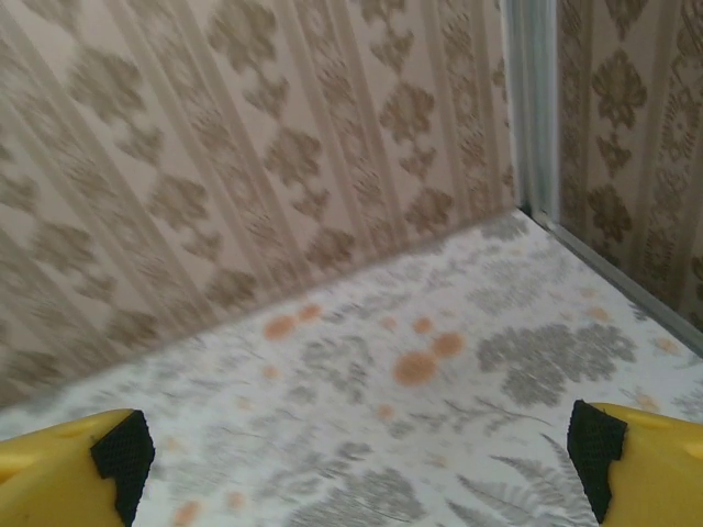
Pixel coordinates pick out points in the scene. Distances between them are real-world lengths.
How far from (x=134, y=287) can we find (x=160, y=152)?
18.0 cm

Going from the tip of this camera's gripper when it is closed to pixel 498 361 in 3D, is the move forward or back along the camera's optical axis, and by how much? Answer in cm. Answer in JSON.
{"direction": "forward", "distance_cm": 29.9}

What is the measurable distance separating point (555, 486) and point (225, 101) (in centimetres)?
45.1

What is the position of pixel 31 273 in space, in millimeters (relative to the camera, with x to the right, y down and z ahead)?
(-375, 12, 492)

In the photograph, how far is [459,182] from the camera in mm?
563

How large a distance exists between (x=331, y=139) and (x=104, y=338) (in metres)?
0.392

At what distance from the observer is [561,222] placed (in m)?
0.575

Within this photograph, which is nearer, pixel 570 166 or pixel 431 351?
pixel 431 351

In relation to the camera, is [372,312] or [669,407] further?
[372,312]

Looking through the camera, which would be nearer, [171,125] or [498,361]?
[498,361]

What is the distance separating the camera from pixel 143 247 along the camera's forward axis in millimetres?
507

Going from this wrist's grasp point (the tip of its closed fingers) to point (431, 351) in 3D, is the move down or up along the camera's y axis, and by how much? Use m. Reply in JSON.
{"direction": "down", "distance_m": 0.052}

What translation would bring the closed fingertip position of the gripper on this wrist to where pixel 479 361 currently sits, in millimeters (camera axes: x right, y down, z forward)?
(115, 56, 305)

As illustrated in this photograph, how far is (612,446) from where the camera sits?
0.079 metres

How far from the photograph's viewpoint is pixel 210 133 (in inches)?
17.99

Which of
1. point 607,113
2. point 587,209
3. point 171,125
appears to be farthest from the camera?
point 587,209

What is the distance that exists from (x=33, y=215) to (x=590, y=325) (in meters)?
0.579

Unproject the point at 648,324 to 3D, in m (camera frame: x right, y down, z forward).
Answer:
(0.261, 0.054, 0.376)

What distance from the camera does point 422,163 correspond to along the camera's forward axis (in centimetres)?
53.4

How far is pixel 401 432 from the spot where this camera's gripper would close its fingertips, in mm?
297

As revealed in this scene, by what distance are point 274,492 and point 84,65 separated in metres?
0.424

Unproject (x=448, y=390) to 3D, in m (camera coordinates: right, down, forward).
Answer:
(0.084, 0.114, 0.385)

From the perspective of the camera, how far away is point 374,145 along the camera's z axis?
20.00 inches

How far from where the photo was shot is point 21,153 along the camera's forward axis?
42.5cm

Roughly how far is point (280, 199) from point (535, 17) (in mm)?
338

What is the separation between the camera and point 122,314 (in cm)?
54.7

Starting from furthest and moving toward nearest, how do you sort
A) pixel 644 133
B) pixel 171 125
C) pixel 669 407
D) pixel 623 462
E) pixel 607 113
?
pixel 171 125 > pixel 607 113 > pixel 644 133 > pixel 669 407 > pixel 623 462
